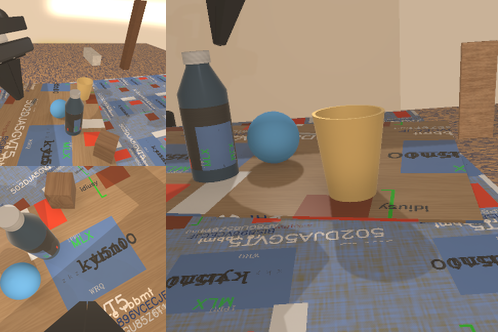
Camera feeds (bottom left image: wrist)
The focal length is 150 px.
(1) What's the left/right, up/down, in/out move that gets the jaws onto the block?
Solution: Left: 2.3 inches, then up: 6.1 inches, then forward: 6.4 inches.
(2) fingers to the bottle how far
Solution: 4.9 inches.
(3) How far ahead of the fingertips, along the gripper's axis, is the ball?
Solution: 3.7 inches.
